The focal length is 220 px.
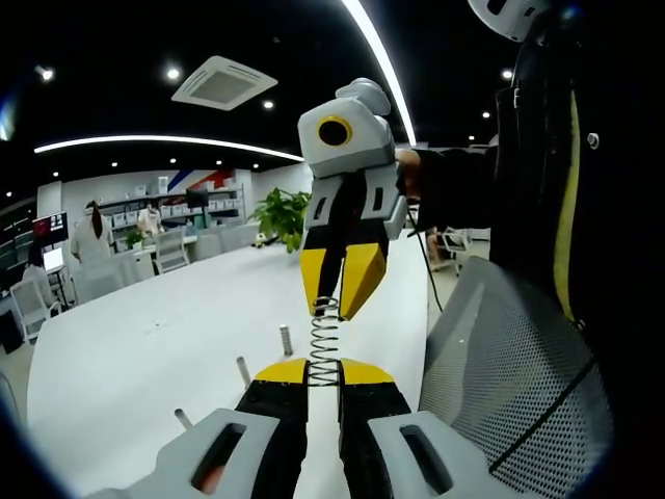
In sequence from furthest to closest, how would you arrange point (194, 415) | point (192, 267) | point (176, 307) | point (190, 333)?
point (192, 267) → point (176, 307) → point (190, 333) → point (194, 415)

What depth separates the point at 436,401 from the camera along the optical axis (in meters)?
0.213

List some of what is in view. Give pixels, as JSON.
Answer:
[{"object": "spring", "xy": [324, 337]}]

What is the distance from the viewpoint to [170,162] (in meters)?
4.423

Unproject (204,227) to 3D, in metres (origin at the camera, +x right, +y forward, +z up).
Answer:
(-2.446, 3.833, 0.607)

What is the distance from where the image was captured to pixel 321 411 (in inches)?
8.88

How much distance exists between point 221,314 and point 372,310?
37.5cm

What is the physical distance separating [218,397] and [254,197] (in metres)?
7.016

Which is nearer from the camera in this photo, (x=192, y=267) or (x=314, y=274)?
(x=314, y=274)

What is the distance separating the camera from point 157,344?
1.129 feet

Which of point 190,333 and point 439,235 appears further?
point 439,235

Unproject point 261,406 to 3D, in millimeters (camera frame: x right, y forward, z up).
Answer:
(-23, 61, -51)

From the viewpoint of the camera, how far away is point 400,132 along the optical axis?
4.578 metres

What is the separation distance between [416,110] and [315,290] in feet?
15.163

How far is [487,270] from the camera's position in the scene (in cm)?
25.5

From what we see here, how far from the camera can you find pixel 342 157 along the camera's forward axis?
174 mm

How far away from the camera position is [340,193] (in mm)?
185

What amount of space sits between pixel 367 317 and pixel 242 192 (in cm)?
675.0
